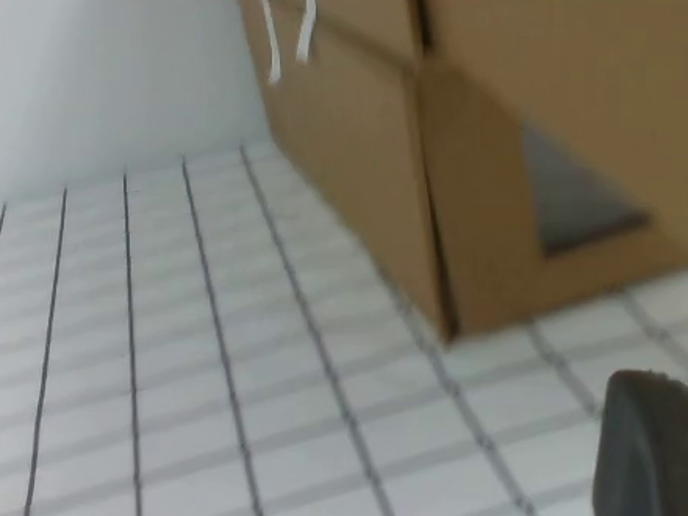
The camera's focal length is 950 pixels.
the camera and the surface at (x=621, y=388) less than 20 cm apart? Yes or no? yes
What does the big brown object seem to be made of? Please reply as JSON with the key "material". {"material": "cardboard"}
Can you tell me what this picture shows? A slightly blurry view of a brown cardboard structure with an opening in it, standing on a white surface marked with a grid of dark lines, with a pale wall behind and a dark gripper part at the lower right edge.
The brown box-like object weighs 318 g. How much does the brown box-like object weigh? 318 g
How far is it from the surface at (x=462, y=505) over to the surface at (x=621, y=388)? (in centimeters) 23.2 cm
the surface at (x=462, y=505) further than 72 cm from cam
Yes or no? no
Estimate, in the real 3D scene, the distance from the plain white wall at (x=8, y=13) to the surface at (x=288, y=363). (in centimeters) 33.7 cm
